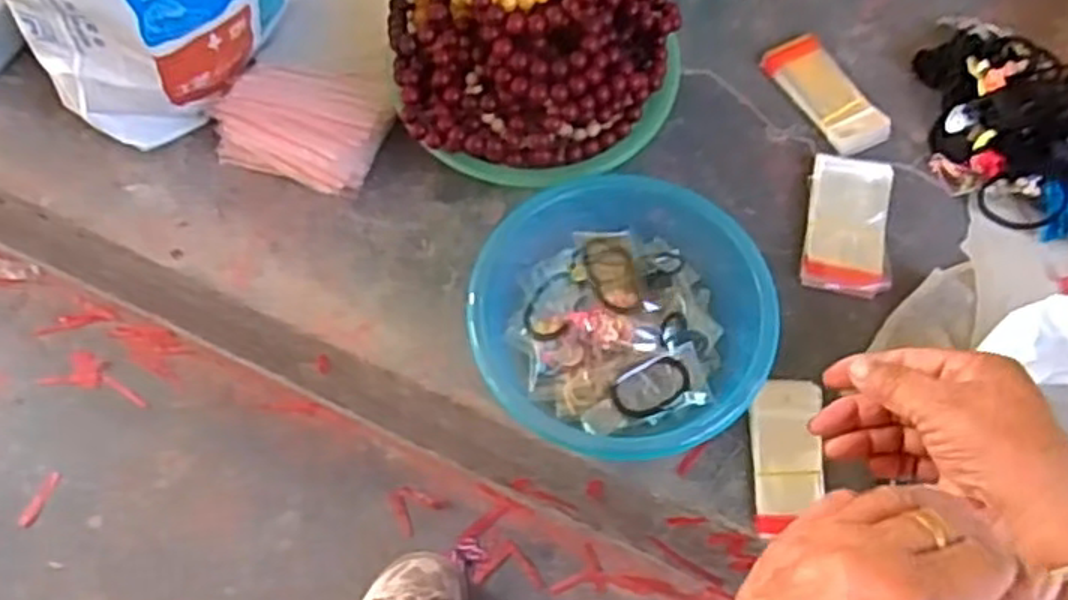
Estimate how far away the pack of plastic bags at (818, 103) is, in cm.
77.2
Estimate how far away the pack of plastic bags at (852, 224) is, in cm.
72.1
